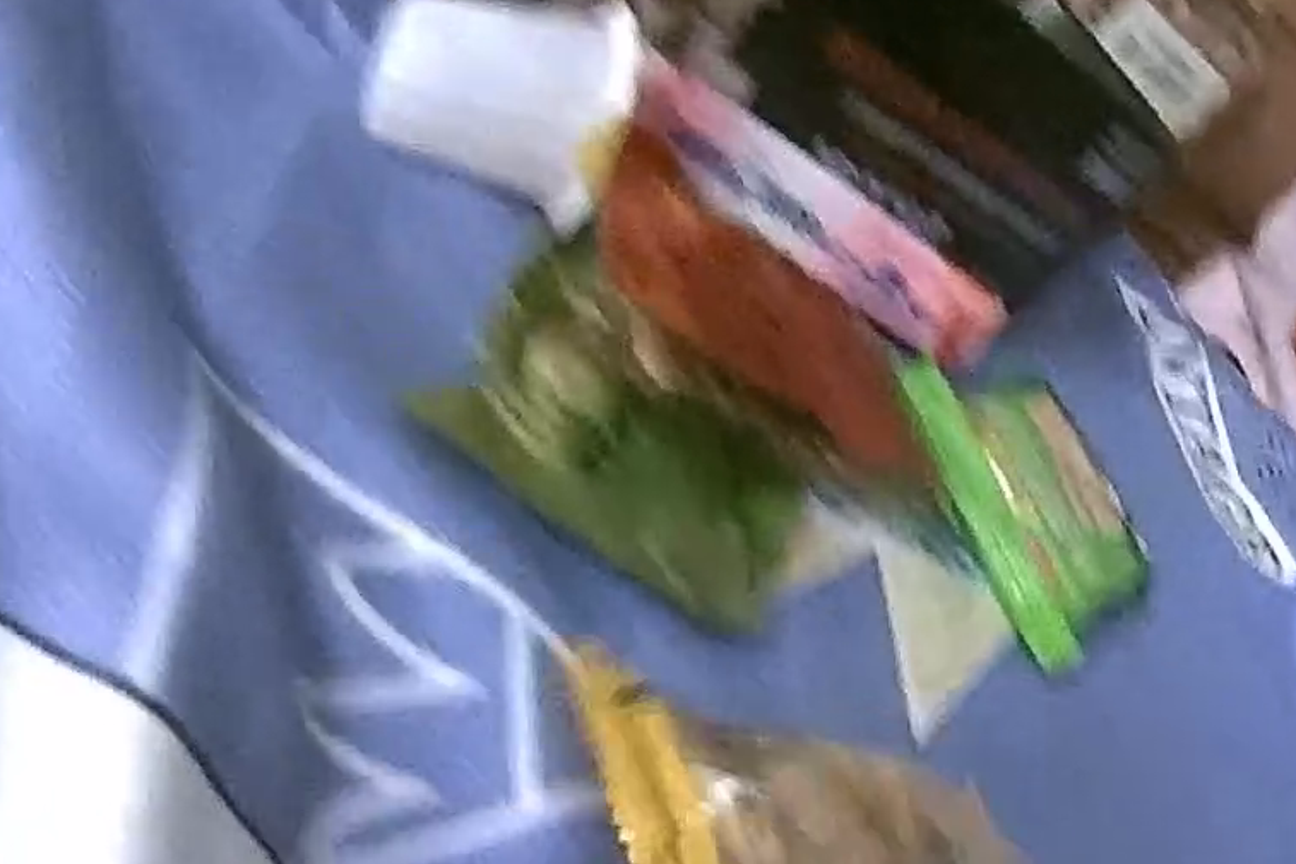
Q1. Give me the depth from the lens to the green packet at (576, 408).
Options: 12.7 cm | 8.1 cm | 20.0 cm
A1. 20.0 cm

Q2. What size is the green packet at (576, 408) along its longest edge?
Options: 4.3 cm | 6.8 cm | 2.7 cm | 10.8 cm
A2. 6.8 cm

